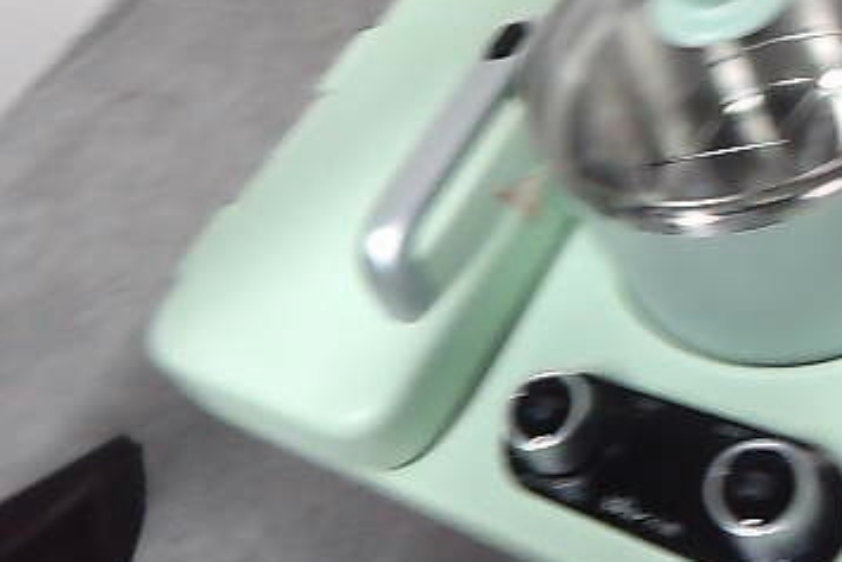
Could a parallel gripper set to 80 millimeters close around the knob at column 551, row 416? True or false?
True.
